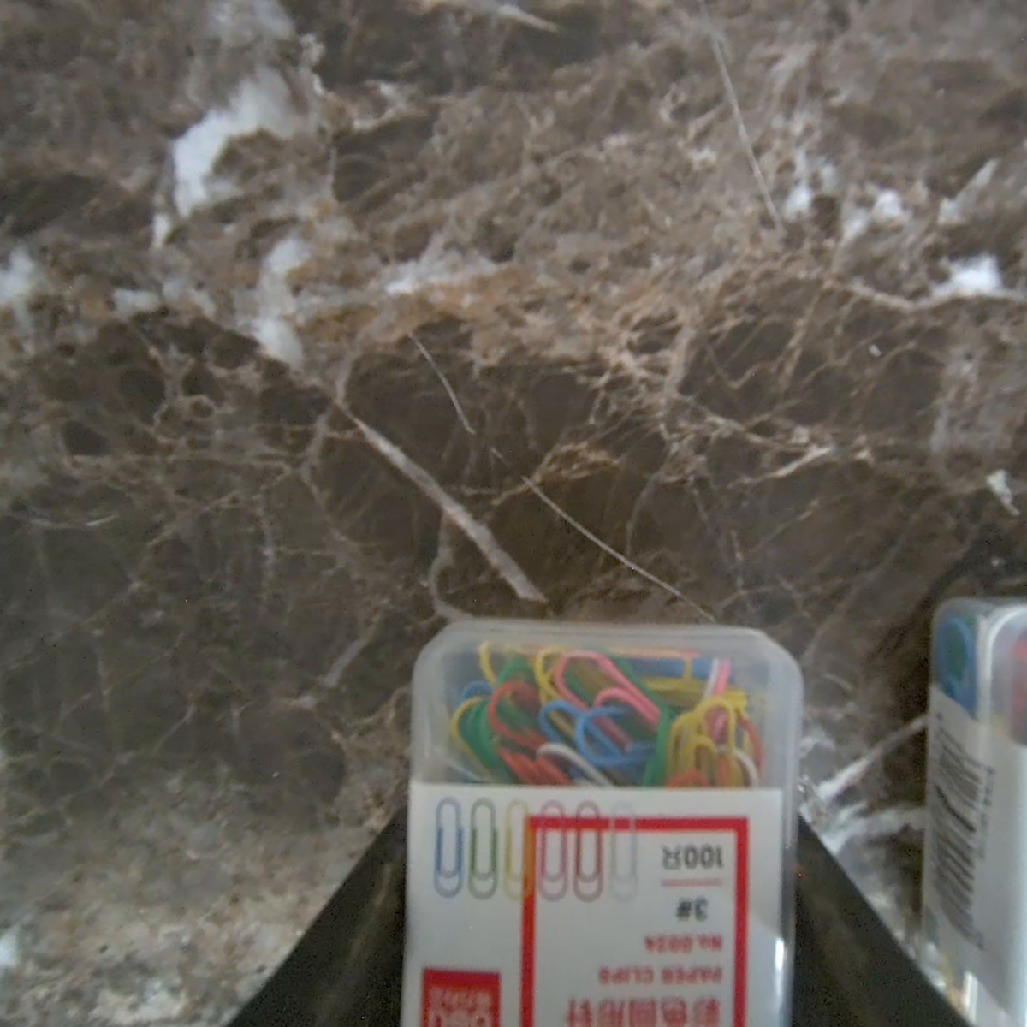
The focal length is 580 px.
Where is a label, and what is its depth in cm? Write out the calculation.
Position in the image: (596, 904)
Opposite edges: (408, 905), (781, 911)
Apparent size = sqrt((781 - 408)**2 + (911 - 905)**2) = 373 px
True size ~ 4.7 cm
Depth = focal length * true size / apparent size = 580 * 4.7 / 373 = 7.3 cm
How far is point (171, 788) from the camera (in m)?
0.097
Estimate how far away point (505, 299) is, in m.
0.095
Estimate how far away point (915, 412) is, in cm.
9.8
